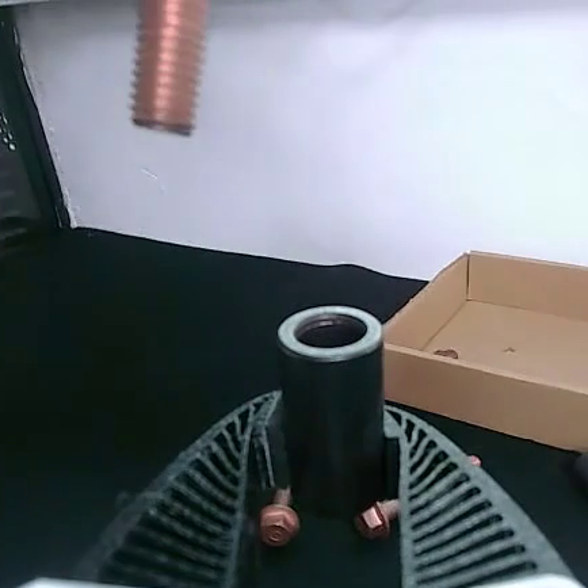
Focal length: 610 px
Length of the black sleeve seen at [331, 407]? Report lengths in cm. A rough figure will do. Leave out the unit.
4

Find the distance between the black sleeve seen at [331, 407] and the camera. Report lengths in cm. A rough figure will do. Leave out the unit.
11

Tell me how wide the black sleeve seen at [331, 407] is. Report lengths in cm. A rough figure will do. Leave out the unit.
2

